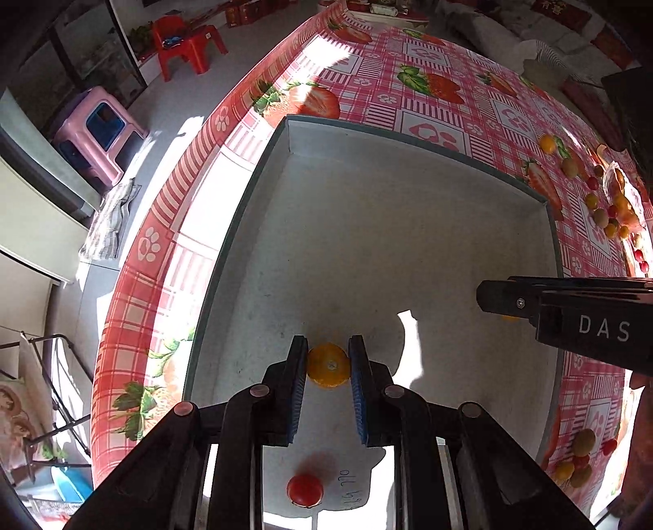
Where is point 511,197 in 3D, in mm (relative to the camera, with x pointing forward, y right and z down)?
(149, 139, -62)

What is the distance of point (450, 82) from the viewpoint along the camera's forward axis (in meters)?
0.226

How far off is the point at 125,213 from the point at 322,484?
115.6 centimetres

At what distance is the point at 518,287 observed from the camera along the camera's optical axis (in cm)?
10.4

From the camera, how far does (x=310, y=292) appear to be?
0.459 feet

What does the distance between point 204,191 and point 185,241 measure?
0.033 m

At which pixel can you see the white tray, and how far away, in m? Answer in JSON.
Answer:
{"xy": [408, 139], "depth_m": 0.141}

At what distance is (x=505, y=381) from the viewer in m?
0.127

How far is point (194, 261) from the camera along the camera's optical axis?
5.21 inches

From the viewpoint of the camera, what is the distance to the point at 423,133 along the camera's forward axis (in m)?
0.189

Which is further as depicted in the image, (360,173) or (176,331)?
(360,173)

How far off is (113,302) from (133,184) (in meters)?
1.169

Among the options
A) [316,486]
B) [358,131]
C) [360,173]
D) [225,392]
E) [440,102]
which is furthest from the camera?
[440,102]

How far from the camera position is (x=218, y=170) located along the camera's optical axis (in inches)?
5.54

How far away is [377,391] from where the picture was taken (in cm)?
7.8

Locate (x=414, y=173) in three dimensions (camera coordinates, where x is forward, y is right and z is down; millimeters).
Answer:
(163, 62, -76)

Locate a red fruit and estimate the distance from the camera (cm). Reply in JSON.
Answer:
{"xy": [305, 488], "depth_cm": 9.5}

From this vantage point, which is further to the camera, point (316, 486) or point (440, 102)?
point (440, 102)

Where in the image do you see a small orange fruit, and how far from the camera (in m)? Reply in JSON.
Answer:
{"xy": [329, 366], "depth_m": 0.109}

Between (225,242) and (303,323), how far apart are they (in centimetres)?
5.9
